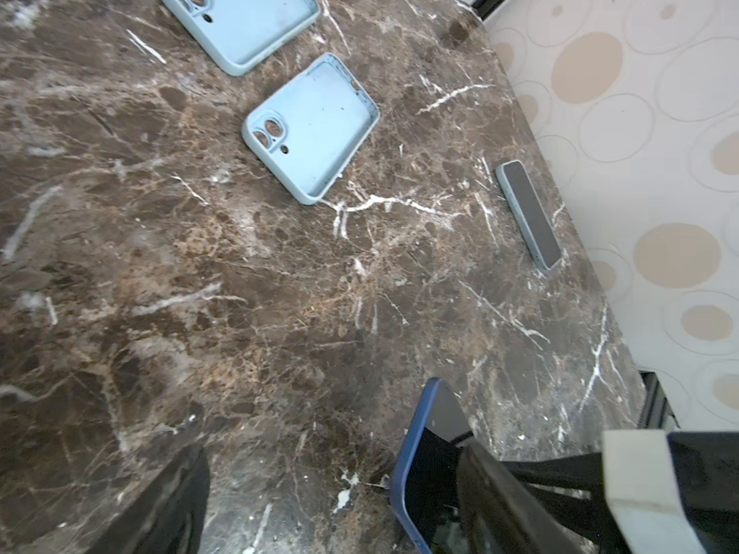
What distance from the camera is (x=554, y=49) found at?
0.658 meters

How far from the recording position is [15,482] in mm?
122

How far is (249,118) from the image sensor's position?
22.9cm

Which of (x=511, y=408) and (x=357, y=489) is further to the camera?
(x=511, y=408)

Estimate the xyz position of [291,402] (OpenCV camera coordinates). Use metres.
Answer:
(-0.049, 0.071, 0.207)

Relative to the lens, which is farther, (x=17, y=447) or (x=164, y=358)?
(x=164, y=358)

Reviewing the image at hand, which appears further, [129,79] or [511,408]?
[511,408]

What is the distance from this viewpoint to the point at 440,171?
402 mm

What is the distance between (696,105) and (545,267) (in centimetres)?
35.5

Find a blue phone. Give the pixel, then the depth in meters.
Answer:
(416, 471), 0.169 meters

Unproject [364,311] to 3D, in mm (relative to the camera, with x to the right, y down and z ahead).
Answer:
(-6, 24, 266)

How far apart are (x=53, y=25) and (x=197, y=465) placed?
9.37 inches

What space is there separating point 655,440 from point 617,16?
2.331 feet

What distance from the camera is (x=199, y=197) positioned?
0.202 m

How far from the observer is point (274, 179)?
24.4 cm

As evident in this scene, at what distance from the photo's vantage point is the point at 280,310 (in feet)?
0.717

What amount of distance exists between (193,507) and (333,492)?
146 mm

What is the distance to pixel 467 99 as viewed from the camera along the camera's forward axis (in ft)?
1.657
